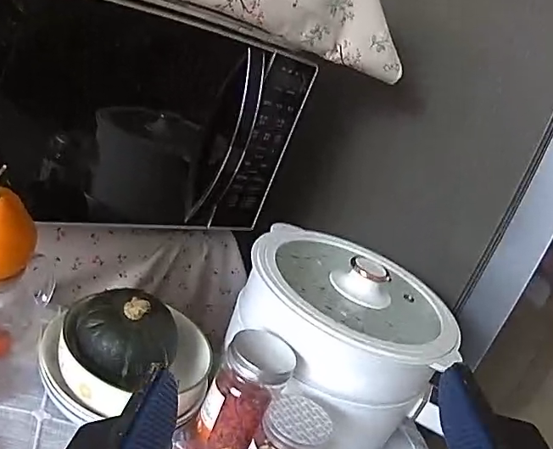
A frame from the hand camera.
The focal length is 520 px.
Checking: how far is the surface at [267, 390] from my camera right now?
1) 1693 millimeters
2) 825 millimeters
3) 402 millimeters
3)
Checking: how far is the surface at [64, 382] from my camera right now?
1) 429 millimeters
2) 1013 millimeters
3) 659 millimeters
1)
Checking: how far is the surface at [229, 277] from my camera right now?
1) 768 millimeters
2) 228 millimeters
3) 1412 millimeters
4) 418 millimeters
1)
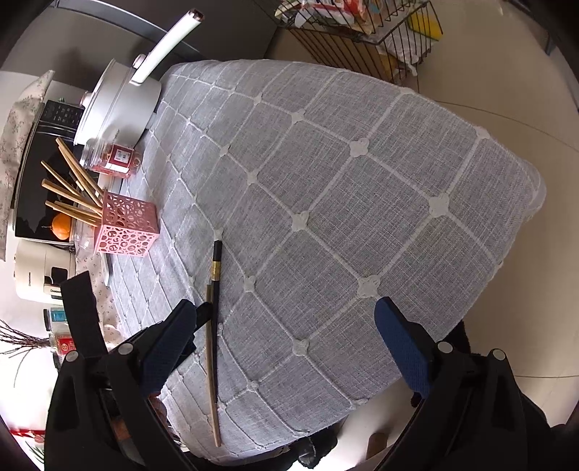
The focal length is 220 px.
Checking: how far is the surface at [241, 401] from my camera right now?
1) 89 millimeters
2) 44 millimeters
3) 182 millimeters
3)
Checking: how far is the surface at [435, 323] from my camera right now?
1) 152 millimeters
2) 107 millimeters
2)
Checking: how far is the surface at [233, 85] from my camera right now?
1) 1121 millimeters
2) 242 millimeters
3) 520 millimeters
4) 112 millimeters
2)
